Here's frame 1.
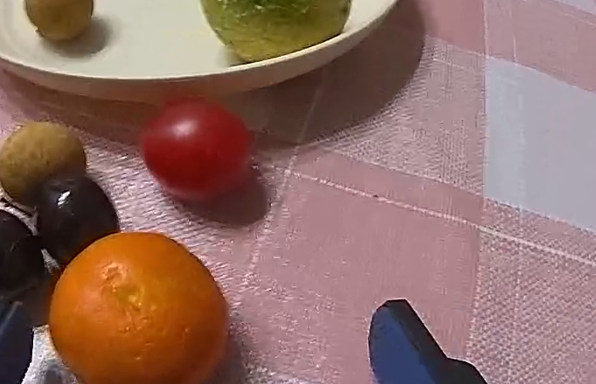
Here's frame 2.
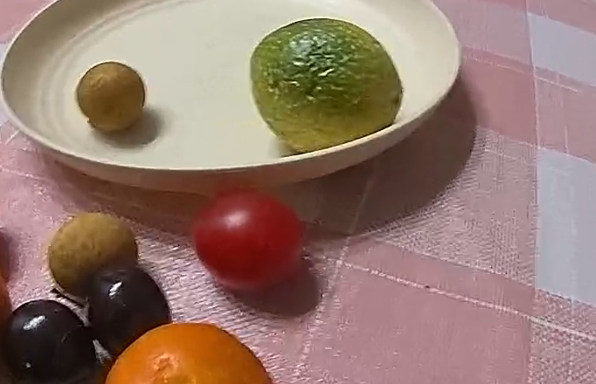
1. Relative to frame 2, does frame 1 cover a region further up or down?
Down.
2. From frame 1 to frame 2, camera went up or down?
Up.
